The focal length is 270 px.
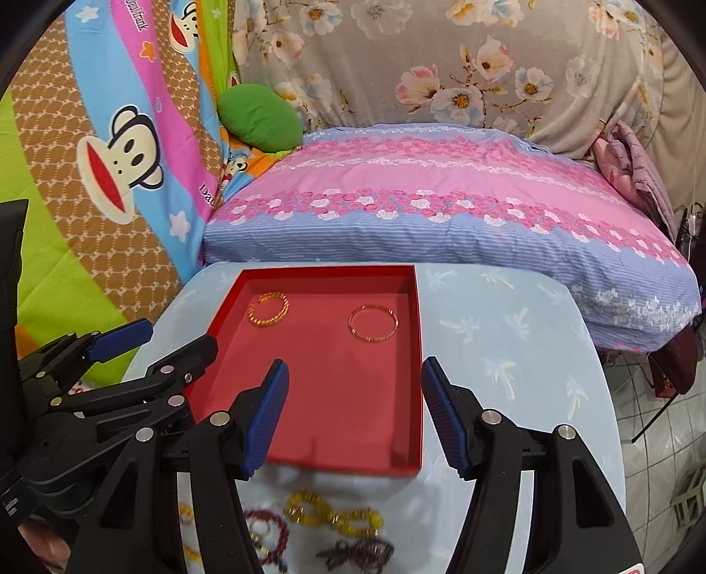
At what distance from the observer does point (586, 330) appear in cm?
27.6

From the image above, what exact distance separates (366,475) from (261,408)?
0.18 m

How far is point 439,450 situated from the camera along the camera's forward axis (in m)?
0.21

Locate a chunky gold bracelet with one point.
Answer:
(268,309)

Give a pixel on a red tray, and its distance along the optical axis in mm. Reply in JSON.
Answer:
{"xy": [417, 353], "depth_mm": 255}

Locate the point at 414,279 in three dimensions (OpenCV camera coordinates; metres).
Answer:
(0.070, -0.021, 0.315)

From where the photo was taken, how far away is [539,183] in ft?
1.83

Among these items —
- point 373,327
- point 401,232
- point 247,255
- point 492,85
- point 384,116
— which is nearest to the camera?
point 373,327

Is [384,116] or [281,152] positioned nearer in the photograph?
[281,152]

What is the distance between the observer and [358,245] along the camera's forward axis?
45.6 cm

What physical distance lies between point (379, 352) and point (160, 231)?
1.388 ft

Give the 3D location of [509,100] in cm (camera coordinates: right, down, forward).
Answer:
(60.8, -76.9, 73.5)

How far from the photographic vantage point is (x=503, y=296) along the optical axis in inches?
13.31

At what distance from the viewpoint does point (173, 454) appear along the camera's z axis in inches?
2.28

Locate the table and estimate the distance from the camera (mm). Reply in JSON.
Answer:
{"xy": [508, 353], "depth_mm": 275}

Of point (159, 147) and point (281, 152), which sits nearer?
point (159, 147)

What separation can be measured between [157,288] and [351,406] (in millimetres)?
382

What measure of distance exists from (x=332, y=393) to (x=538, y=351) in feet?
0.80

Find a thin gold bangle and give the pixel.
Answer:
(373, 323)

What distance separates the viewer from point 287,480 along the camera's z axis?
20.8 centimetres

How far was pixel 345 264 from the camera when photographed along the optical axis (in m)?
0.44
